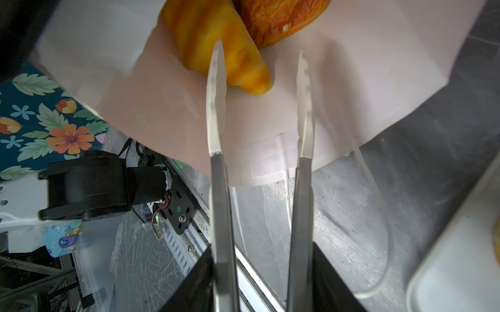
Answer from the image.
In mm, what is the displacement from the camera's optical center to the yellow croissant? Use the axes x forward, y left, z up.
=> (148, 52, 92)
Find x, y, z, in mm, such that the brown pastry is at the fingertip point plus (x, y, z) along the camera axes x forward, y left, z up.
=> (79, -18, 172)
